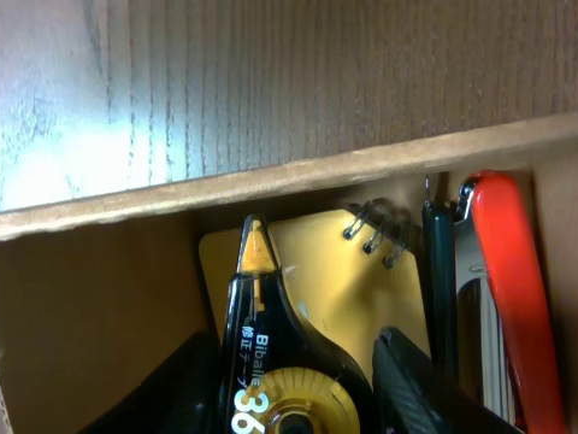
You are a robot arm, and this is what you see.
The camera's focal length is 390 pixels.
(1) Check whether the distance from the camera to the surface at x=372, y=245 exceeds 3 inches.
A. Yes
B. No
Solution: A. Yes
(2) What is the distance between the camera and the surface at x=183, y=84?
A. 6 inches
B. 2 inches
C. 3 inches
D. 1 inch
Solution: A. 6 inches
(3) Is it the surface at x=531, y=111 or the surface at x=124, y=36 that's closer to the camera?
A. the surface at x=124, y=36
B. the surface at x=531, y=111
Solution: B. the surface at x=531, y=111
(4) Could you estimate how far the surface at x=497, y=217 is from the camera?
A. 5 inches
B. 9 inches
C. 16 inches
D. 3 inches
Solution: A. 5 inches
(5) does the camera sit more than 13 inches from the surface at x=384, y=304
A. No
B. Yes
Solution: A. No
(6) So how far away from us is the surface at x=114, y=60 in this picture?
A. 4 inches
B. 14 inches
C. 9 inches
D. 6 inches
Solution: D. 6 inches
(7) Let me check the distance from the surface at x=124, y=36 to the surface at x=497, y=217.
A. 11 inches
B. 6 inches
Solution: B. 6 inches
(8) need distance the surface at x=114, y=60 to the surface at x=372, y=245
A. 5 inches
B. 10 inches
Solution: A. 5 inches
